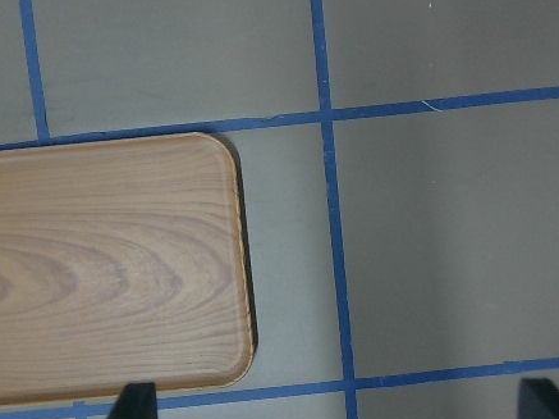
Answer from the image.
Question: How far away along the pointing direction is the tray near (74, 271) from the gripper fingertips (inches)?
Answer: About 13.9in along the axis.

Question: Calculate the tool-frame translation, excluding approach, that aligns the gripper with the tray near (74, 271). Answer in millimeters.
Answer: Shift 202mm left and 60mm down.

